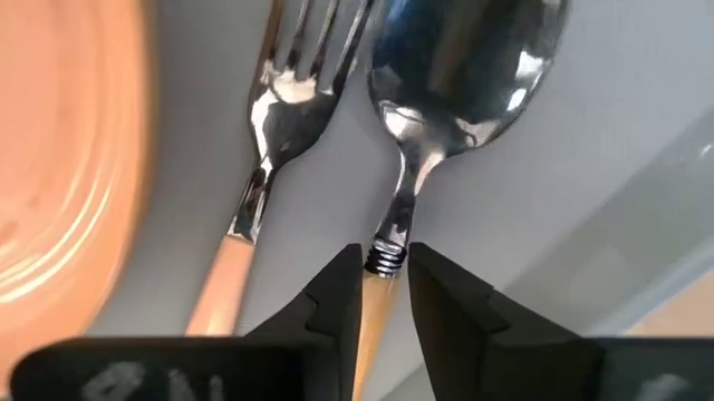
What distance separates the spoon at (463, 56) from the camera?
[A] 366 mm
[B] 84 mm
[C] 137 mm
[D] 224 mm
B

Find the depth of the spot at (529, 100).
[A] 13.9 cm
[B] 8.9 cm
B

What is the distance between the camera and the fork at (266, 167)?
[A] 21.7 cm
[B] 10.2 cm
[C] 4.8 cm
B

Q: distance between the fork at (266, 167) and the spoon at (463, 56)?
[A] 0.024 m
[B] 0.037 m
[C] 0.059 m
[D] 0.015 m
C

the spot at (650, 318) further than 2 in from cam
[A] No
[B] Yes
B

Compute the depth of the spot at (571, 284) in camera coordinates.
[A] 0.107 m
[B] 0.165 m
A

